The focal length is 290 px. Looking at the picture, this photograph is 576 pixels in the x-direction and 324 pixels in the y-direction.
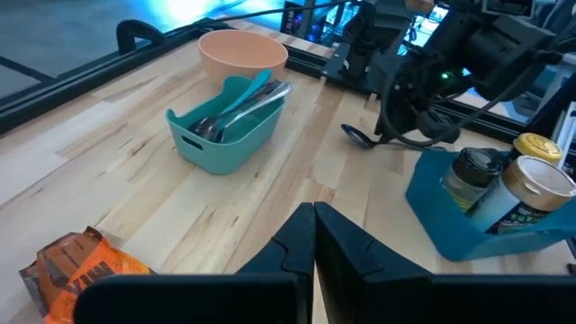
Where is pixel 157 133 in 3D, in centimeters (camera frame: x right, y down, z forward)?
(-18.5, -4.4, 40.7)

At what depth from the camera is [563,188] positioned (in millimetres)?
267

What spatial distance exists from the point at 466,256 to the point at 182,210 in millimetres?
323

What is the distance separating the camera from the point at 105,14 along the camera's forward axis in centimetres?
279.0

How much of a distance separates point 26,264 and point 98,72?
0.325m

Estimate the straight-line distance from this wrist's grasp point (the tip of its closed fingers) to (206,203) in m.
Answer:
0.251

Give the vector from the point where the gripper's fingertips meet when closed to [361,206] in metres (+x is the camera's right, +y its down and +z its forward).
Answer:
(0.082, 0.035, 0.267)

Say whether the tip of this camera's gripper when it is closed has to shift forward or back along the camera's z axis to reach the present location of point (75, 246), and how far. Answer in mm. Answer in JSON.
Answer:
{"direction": "forward", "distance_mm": 131}

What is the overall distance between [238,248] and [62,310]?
14.7cm

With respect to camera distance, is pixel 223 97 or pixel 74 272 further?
pixel 223 97

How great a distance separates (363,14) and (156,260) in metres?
0.504

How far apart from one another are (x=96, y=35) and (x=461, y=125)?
2987 millimetres

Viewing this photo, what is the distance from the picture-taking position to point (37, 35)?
7.452 feet

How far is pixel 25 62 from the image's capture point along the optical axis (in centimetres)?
197.2

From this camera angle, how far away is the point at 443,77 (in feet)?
1.234

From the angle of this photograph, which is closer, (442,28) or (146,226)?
(146,226)

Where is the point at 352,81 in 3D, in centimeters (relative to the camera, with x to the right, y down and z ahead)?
(12.6, -16.8, 58.7)

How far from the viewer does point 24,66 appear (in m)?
1.946

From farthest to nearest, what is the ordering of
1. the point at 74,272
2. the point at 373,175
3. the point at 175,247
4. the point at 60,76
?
1. the point at 60,76
2. the point at 373,175
3. the point at 175,247
4. the point at 74,272

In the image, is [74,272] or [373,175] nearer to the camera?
[74,272]

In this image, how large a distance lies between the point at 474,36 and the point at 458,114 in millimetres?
285

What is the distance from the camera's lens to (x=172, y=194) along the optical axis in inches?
13.24

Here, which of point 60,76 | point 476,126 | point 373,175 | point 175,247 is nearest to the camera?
point 175,247

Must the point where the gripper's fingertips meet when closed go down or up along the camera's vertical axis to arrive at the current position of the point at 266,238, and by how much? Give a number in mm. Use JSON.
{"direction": "down", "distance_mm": 61}

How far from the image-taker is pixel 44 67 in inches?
77.48

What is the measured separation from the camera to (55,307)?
22.1 cm

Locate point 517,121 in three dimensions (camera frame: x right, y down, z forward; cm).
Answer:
(46.1, -8.7, 58.5)
